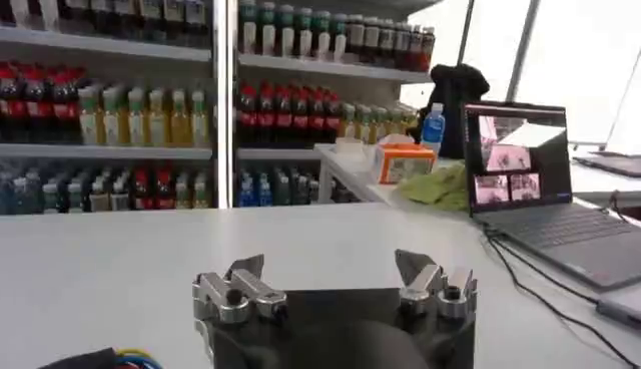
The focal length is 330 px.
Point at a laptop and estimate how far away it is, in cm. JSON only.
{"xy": [519, 185], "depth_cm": 74.0}
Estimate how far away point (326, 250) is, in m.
0.509
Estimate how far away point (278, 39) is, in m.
1.296
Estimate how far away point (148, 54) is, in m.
1.133
